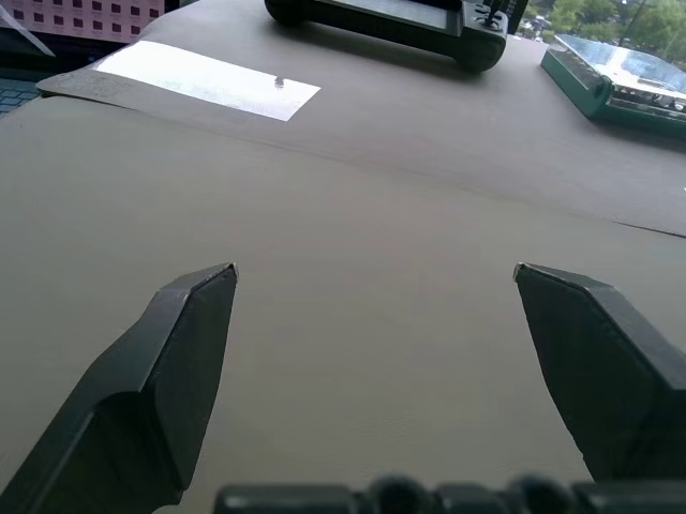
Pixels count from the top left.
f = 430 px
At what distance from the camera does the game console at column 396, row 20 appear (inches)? around 15.5 in
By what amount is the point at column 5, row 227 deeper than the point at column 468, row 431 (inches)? around 1.2 in
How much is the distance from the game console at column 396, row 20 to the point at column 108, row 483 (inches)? around 16.9 in
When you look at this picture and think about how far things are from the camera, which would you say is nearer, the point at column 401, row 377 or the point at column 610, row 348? the point at column 610, row 348
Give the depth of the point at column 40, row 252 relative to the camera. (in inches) around 6.4 in
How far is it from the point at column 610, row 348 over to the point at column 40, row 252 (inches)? around 7.4 in
